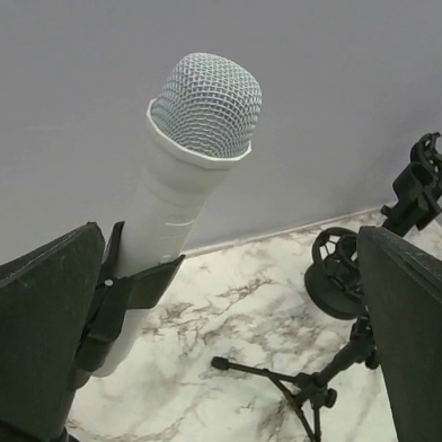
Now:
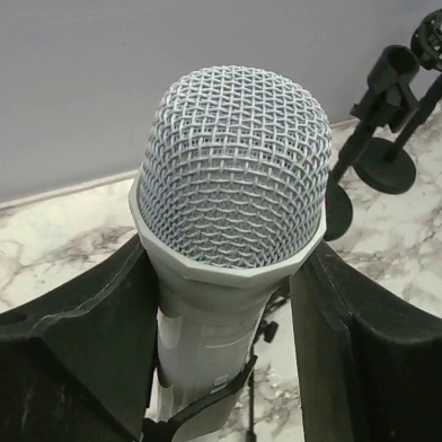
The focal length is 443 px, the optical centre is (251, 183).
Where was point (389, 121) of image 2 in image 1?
[417, 221]
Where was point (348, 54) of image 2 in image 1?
[361, 162]
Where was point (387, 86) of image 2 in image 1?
[417, 194]
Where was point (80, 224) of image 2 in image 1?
hidden
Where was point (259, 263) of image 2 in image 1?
moved
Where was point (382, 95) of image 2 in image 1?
[415, 201]
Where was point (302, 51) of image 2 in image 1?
[331, 158]
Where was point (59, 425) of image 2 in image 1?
on the gripper
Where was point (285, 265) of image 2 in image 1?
moved
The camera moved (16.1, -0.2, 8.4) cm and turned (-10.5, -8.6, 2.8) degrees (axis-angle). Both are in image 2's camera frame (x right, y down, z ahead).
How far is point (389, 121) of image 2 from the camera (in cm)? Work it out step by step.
Same point in image 1: (417, 221)
Lens distortion: small
With the camera's turn undone = (417, 221) rotated by (10.5, 8.6, -2.8) degrees = (499, 129)
Shift in x = 499 - 389 = 110 px
Pixels from centre = 499 - 251 = 248 px
Depth = (focal length * move right - pixels from centre * move ahead) / shift = (443 * 16.1 - 248 * 8.4) / 110 = (7132.3 - 2083.2) / 110 = 5049.1 / 110 = 45.9 cm
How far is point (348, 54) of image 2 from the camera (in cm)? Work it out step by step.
Same point in image 1: (361, 162)
Lens distortion: small
With the camera's turn undone = (361, 162) rotated by (10.5, 8.6, -2.8) degrees = (436, 68)
Shift in x = 436 - 348 = 88 px
Pixels from centre = 436 - 251 = 185 px
Depth = (focal length * move right - pixels from centre * move ahead) / shift = (443 * 16.1 - 185 * 8.4) / 88 = (7132.3 - 1554) / 88 = 5578.3 / 88 = 63.4 cm
